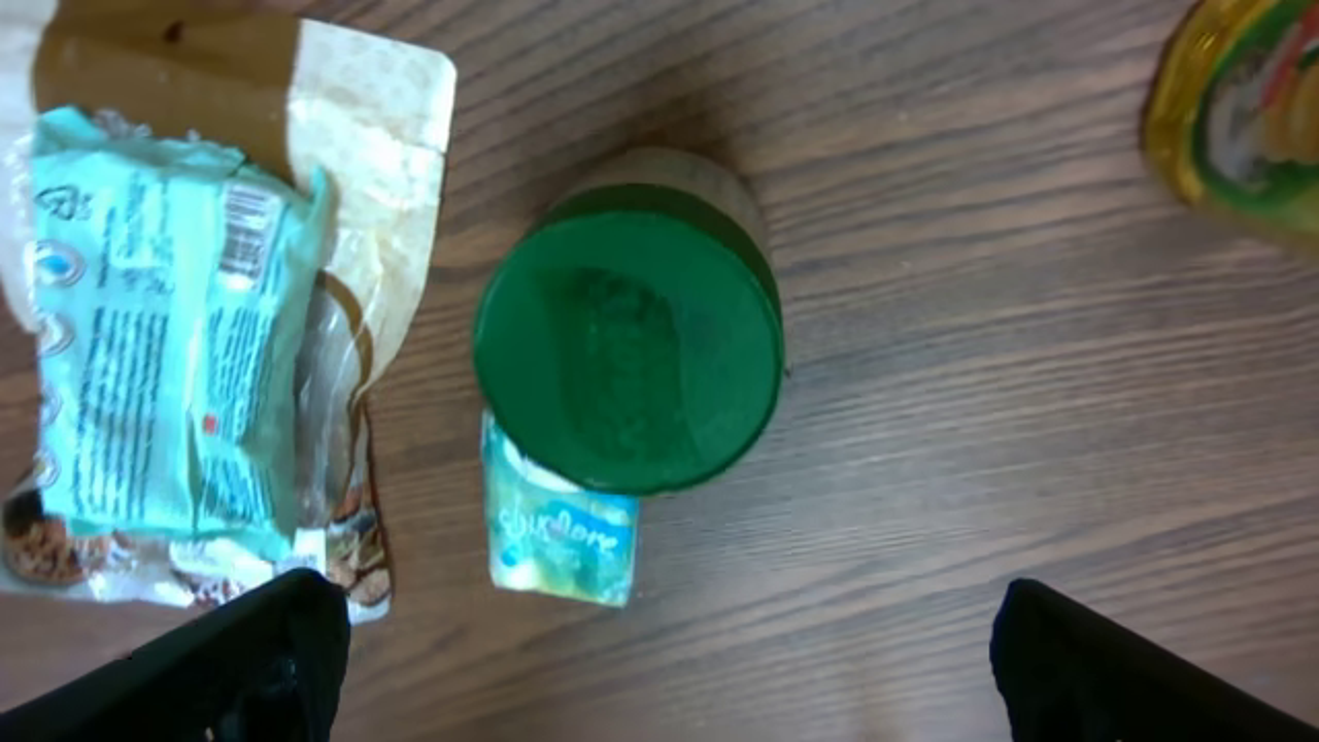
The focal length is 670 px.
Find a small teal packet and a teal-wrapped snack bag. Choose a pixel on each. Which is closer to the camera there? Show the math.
Small teal packet: pixel (561, 534), depth ≈ 23.4 cm
Teal-wrapped snack bag: pixel (188, 332), depth ≈ 19.6 cm
Comparison: 19.6 < 23.4
Closer to the camera: teal-wrapped snack bag
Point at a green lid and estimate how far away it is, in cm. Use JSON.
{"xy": [629, 341], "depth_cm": 13.6}
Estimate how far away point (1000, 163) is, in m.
0.192
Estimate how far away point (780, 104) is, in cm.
19.0
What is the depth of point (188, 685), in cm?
6.8
